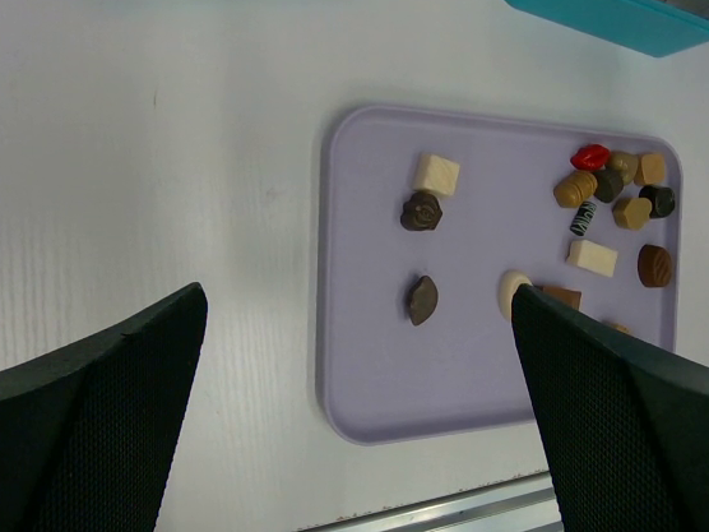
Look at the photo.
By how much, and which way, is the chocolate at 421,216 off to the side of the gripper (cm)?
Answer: 3.8 cm to the right
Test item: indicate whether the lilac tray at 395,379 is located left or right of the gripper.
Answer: right
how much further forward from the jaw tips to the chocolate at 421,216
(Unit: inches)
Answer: 5.3 in
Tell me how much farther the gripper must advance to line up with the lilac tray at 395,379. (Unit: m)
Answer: 0.061 m
